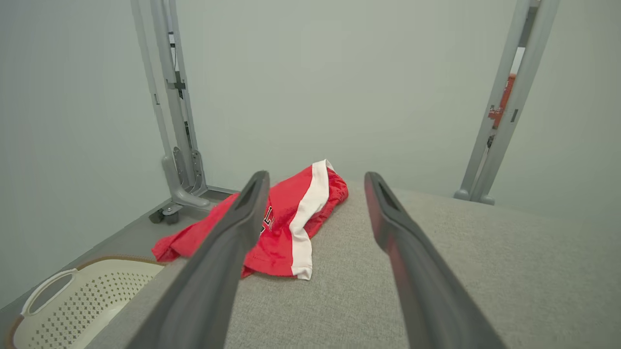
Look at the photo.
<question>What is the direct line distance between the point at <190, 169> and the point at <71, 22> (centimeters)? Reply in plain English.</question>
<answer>Just about 60.4 centimetres.</answer>
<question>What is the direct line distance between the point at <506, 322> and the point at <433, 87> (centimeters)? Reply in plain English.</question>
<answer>Just about 58.7 centimetres.</answer>
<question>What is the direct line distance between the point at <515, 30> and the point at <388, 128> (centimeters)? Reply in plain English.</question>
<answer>Just about 37.8 centimetres.</answer>
